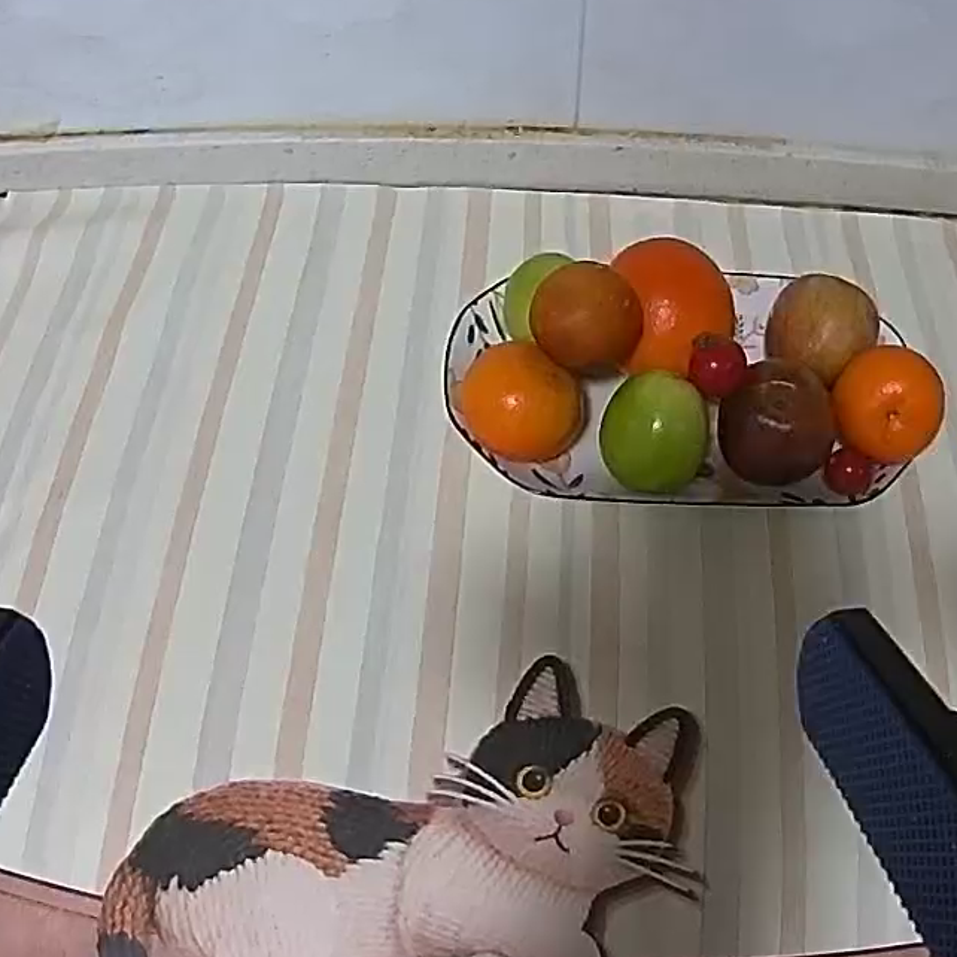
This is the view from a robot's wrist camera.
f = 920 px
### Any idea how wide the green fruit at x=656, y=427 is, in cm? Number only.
5.5

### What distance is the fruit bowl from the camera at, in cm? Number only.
47.6

